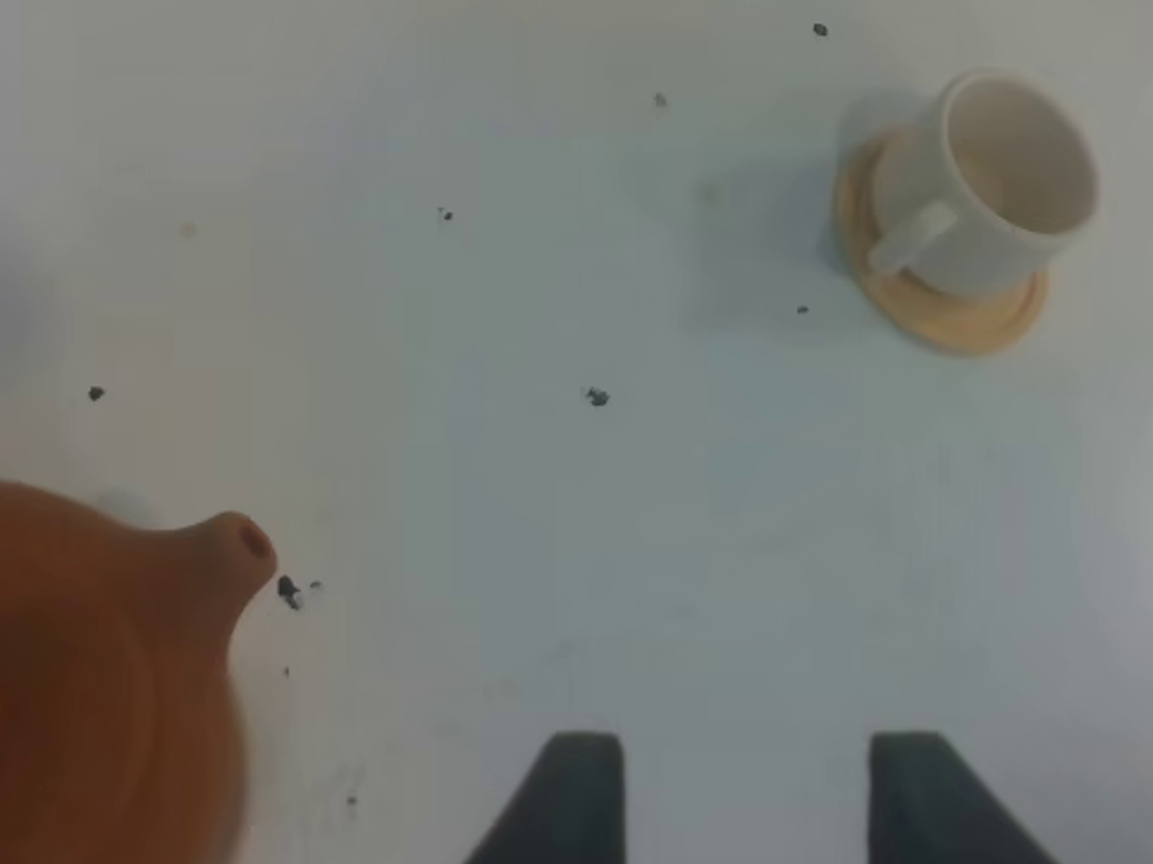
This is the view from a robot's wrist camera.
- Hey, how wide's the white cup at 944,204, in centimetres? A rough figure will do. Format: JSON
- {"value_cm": 6}
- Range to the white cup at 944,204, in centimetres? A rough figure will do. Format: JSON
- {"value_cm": 37}
